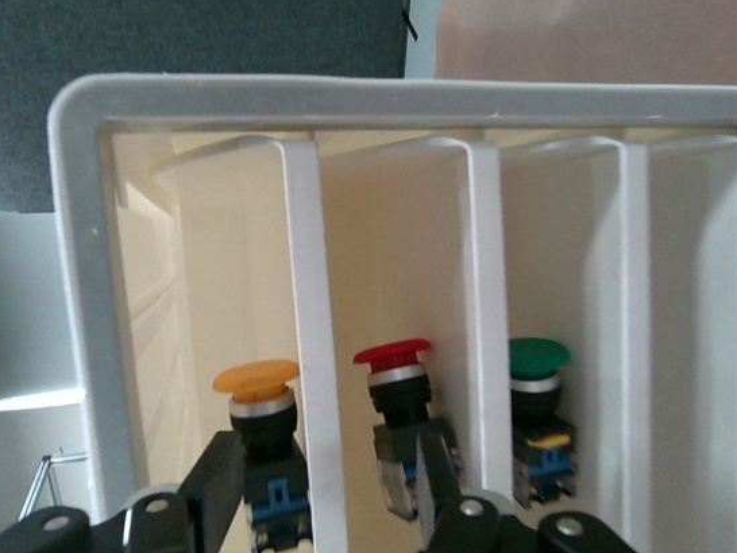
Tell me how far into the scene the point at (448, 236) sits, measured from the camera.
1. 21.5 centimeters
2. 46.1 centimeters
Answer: 1.
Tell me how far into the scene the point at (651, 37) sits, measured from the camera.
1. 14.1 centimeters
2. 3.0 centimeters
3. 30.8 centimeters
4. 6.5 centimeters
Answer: 3.
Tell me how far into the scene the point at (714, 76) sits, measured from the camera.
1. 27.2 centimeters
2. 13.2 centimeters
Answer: 1.
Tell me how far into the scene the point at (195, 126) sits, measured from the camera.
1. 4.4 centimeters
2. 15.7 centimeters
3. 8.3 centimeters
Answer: 2.
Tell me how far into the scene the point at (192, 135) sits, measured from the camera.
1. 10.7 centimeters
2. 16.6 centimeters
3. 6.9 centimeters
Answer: 2.
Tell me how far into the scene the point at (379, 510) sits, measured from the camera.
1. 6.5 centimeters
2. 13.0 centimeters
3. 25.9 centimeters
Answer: 3.
